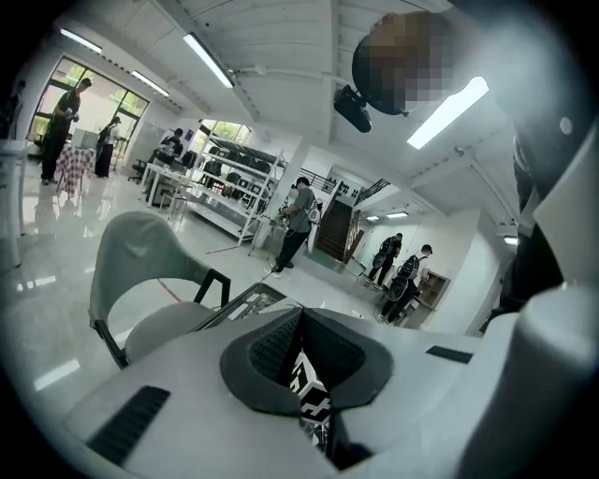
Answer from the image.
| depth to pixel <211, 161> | 2.52 metres |
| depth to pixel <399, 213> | 3.69 metres |
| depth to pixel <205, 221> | 2.79 metres |
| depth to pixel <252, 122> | 2.82 metres |
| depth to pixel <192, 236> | 1.91 metres |
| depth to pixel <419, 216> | 3.42 metres |
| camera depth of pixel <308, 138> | 2.64 metres |
